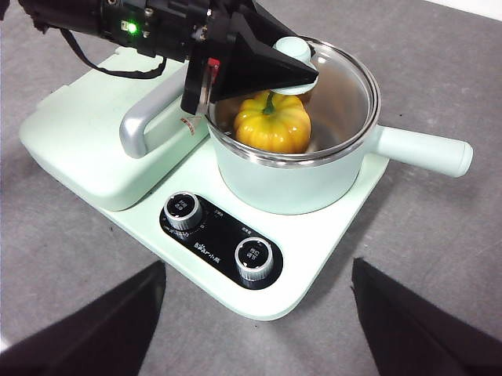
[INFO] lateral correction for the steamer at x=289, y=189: 0.03 m right
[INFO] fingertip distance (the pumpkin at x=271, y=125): 0.24 m
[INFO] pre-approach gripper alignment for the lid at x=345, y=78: 0.08 m right / 0.05 m up
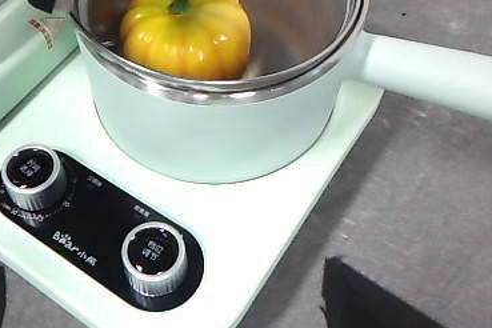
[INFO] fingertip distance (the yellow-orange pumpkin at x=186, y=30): 0.24 m
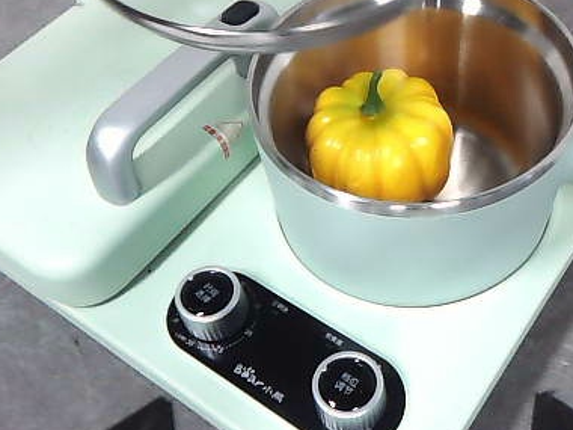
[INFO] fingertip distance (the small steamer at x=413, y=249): 0.19 m
